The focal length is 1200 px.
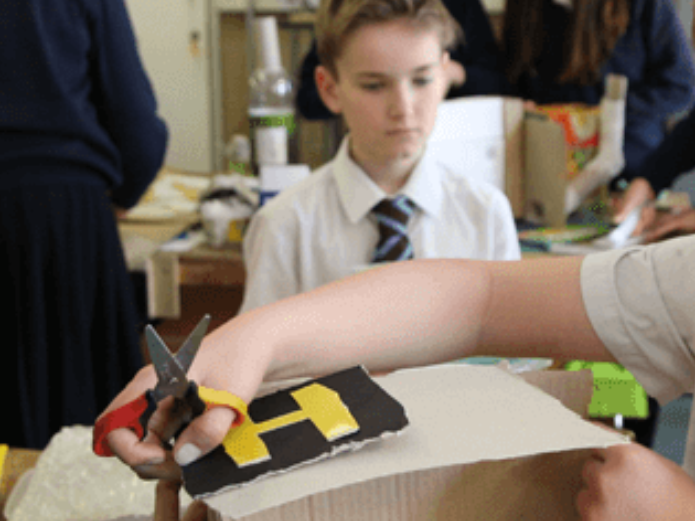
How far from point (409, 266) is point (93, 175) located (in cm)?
156

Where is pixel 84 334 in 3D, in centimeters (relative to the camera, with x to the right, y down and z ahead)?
(-59, 17, 266)

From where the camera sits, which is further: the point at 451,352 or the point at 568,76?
the point at 568,76

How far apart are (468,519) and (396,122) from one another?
1.40 metres

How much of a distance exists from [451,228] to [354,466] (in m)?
1.52

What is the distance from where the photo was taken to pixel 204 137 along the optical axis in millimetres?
5563

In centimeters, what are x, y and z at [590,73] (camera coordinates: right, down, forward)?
(66, -51, 334)

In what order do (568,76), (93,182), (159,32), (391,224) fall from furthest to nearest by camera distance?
(159,32) > (568,76) > (93,182) > (391,224)

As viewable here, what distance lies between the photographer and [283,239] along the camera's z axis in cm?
219

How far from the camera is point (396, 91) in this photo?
2192mm

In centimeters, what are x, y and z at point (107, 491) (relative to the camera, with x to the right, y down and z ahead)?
(-29, 28, 144)

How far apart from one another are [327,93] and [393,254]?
0.41 m

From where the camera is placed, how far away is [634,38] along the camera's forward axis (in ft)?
11.0

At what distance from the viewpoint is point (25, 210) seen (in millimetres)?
2538

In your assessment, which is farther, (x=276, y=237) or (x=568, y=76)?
(x=568, y=76)

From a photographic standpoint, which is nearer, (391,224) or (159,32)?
(391,224)

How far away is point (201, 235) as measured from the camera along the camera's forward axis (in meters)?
2.96

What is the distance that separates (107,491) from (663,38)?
2.40m

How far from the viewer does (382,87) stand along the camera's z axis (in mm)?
2220

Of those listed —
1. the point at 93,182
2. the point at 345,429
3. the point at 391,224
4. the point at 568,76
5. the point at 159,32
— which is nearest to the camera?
the point at 345,429

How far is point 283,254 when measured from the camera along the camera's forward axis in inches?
86.2

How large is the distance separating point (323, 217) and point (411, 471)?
4.79ft

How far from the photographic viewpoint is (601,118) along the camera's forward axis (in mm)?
2837
